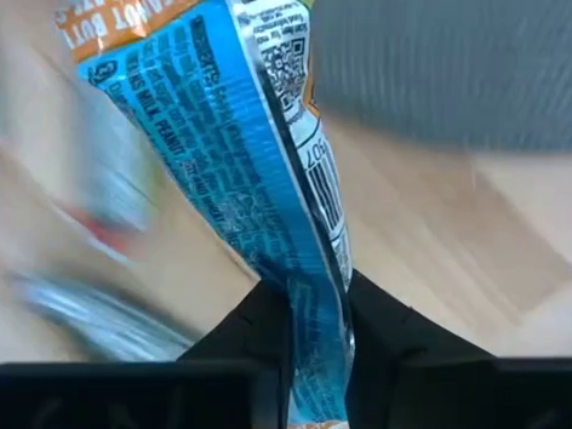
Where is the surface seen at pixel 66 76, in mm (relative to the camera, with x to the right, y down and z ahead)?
(-100, -62, 177)

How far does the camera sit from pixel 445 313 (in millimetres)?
169

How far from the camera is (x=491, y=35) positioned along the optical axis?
0.141m

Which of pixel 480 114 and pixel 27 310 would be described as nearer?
pixel 480 114

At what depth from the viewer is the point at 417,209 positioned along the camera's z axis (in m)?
0.161

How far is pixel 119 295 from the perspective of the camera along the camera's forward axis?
19.8 cm

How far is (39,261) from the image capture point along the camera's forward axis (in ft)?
0.664

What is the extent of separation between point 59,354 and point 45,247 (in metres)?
0.062

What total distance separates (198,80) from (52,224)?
17.0cm

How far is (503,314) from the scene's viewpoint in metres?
0.164

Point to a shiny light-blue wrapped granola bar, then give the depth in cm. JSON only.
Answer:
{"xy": [246, 167], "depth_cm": 6.9}

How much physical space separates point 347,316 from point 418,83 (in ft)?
0.350

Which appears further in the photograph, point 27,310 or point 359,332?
point 27,310

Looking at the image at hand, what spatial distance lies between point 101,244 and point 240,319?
14.8cm

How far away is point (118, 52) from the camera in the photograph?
2.53 inches

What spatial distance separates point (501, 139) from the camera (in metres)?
0.148

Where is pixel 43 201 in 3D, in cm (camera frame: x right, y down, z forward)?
(-12.1, -0.6, 19.4)

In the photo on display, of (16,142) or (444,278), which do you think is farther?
(16,142)
